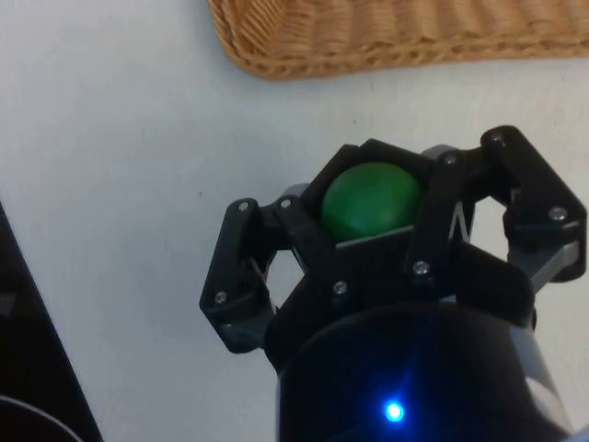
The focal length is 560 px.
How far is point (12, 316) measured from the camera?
22.68 inches

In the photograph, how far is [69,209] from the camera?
0.496 metres

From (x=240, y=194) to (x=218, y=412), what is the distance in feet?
0.912

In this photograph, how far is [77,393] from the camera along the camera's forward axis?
2.056ft

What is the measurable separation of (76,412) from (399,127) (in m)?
0.496

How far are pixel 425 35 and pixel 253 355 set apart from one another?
35.7 centimetres

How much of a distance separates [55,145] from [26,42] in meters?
0.083

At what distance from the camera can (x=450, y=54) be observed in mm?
339

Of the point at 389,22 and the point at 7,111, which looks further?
the point at 7,111

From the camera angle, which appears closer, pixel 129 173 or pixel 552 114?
pixel 552 114

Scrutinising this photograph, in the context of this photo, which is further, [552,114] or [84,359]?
[84,359]

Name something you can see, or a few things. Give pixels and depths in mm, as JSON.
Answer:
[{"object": "basket", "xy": [386, 36], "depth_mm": 347}]

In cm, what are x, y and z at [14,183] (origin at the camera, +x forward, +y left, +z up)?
(48.7, 24.3, 4.1)

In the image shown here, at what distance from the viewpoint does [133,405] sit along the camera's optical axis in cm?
62.7

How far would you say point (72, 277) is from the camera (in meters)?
0.537

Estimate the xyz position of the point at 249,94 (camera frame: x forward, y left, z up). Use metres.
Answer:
(0.423, 0.035, 0.103)

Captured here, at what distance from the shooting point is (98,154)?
1.521 feet

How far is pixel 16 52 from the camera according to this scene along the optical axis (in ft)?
1.391
